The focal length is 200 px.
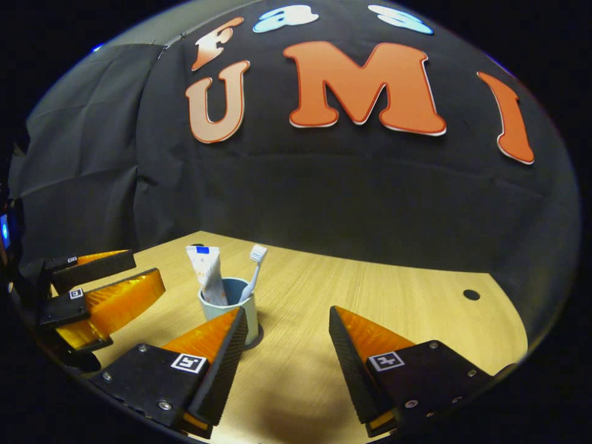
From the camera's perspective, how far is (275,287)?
0.429m

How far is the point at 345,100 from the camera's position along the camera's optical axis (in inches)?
13.09

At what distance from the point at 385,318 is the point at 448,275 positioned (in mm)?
283

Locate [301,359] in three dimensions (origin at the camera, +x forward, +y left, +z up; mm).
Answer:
(227, -13, -231)

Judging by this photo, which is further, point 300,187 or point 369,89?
point 300,187

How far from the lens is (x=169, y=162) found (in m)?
0.614

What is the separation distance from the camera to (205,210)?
66.2 centimetres

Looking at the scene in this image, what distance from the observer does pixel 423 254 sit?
0.438 m

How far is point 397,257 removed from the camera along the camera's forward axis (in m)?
0.475

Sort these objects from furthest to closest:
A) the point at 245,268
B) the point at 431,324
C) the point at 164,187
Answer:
the point at 164,187, the point at 245,268, the point at 431,324

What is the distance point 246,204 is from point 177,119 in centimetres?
44.0

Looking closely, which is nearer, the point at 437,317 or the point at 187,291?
the point at 437,317

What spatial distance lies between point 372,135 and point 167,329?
597 mm

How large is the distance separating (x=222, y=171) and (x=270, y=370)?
573 mm

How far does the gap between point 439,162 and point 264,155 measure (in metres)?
0.421

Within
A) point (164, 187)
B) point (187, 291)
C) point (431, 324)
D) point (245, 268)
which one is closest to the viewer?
point (431, 324)

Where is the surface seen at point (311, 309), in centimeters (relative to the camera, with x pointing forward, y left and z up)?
(35.3, -3.3, -19.5)

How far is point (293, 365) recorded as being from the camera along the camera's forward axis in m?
0.214

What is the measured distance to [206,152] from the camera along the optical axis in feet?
1.759

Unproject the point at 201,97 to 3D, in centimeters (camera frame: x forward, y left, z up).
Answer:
(43.8, 27.8, 43.7)

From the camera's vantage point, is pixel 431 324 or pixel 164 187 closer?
pixel 431 324

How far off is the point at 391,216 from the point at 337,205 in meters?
0.138

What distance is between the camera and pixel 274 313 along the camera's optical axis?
0.342 m
